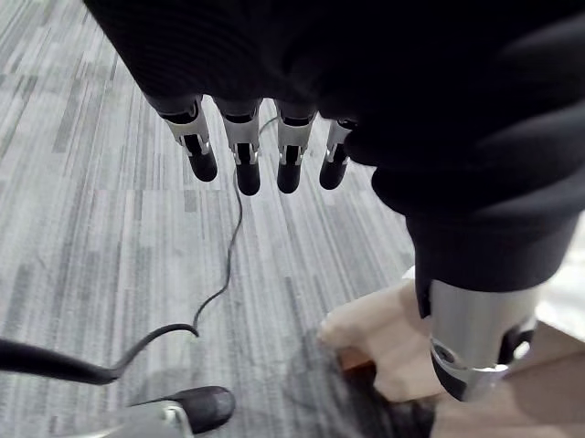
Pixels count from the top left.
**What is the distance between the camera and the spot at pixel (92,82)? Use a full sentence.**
In this image, the depth of the spot at pixel (92,82) is roughly 86.5 cm.

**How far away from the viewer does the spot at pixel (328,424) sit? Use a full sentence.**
The spot at pixel (328,424) is at a depth of 51.9 cm.

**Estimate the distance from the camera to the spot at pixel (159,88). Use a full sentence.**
The z-distance from the camera to the spot at pixel (159,88) is 8.1 cm.

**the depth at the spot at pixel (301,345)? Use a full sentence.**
The z-distance from the camera to the spot at pixel (301,345) is 59.0 cm.

